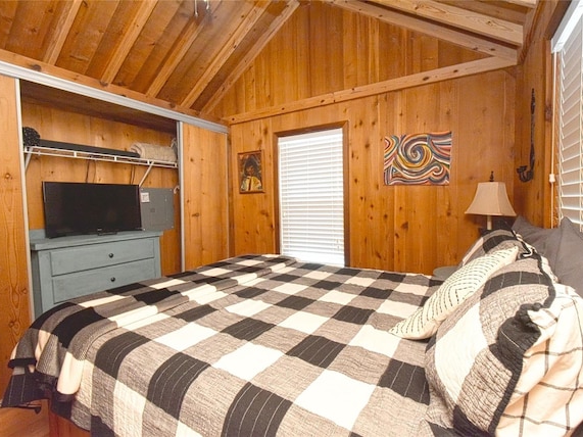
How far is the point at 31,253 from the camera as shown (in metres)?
2.09

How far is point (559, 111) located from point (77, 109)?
3757mm

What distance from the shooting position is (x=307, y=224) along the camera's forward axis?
3.26 metres

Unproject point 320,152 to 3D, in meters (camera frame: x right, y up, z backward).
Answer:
(0.33, 0.74, -3.14)

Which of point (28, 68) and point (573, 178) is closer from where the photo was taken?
point (573, 178)

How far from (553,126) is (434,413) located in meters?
1.75

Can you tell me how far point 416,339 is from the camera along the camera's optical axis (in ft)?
3.23

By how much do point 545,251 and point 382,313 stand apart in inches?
28.7

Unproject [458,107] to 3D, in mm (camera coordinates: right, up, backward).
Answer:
(1472, 971, -2410)

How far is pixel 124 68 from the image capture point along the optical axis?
2.80 m

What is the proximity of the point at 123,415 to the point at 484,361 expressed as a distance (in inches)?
40.2

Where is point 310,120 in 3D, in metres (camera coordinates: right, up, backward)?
(0.22, 1.08, -3.12)

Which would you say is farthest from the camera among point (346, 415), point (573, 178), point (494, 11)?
point (494, 11)

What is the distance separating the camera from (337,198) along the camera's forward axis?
304 centimetres

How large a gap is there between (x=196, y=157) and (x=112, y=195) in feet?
3.02

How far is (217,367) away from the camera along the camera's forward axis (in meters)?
0.85

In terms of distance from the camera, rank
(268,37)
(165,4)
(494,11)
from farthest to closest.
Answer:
(268,37) > (165,4) > (494,11)

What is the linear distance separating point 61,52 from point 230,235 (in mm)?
2372

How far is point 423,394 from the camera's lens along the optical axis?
718mm

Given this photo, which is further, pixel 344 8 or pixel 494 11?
pixel 344 8

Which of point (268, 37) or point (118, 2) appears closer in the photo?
point (118, 2)

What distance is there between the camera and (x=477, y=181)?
2365 mm

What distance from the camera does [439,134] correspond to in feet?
8.12
